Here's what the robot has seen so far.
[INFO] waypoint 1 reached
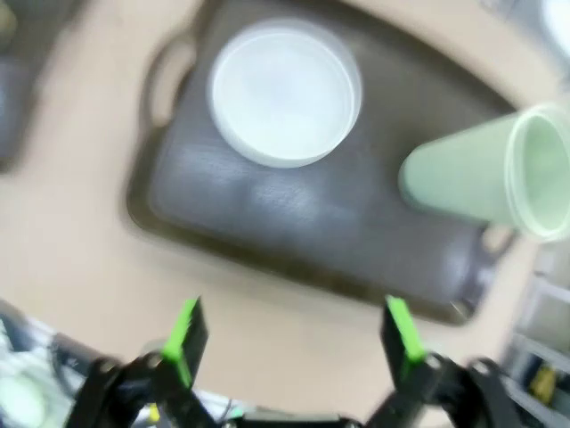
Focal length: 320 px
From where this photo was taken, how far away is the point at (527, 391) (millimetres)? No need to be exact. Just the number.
1301
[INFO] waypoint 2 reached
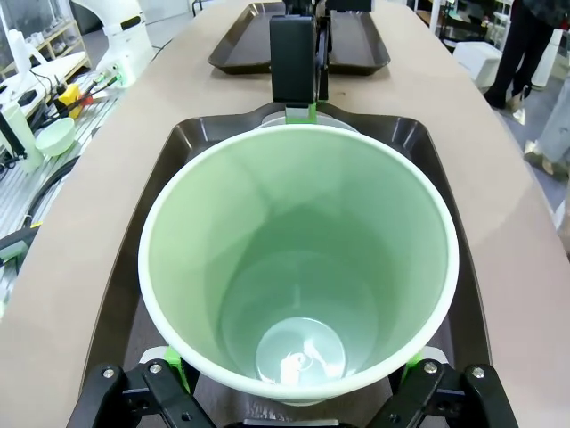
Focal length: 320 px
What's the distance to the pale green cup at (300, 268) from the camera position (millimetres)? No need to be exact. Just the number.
167
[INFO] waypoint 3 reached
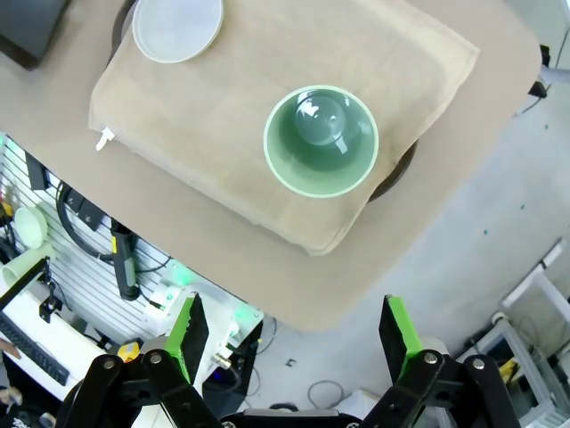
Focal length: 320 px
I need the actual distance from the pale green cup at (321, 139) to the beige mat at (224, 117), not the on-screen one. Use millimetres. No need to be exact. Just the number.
126
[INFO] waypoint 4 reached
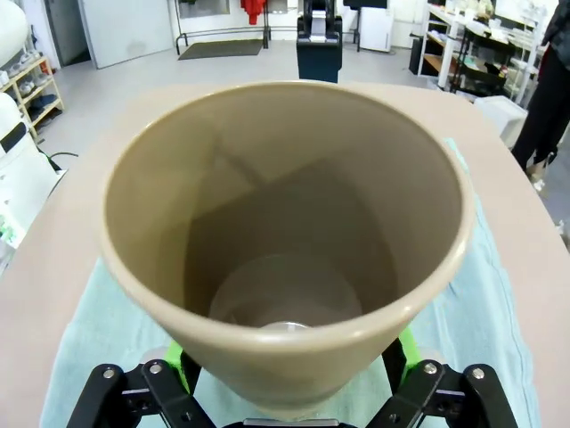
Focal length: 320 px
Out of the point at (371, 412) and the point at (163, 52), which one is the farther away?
point at (163, 52)
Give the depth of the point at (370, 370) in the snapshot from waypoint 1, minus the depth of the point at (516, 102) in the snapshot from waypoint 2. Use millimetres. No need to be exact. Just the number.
-1519
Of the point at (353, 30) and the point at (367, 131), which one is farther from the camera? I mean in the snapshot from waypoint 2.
point at (353, 30)
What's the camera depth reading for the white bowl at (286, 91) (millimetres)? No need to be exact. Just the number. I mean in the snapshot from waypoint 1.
275
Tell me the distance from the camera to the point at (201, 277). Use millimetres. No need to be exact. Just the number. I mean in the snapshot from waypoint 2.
127
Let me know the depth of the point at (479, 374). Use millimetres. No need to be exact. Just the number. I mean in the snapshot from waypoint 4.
81
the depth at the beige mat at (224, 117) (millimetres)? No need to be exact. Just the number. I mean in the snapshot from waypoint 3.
389
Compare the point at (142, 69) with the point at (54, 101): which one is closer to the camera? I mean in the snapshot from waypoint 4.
point at (54, 101)
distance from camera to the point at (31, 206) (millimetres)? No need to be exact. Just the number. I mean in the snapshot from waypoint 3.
670
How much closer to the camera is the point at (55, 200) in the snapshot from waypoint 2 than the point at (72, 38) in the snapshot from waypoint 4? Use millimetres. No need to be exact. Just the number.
3314
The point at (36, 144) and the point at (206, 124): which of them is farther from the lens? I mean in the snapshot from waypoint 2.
point at (36, 144)
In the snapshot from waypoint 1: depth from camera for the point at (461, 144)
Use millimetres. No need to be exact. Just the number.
215
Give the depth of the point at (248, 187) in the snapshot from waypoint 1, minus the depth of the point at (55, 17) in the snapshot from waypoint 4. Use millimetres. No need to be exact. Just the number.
-2823
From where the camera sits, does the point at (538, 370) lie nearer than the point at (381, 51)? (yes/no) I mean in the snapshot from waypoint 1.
no
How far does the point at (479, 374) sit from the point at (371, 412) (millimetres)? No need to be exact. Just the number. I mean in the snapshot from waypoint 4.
111
